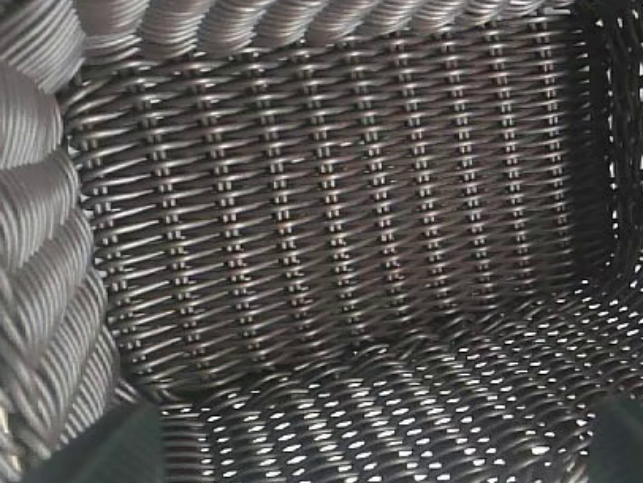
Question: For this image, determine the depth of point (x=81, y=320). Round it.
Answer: 10 inches

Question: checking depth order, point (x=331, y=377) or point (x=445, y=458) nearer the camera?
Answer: Point (x=445, y=458)

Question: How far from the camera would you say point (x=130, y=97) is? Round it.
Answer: 11 inches

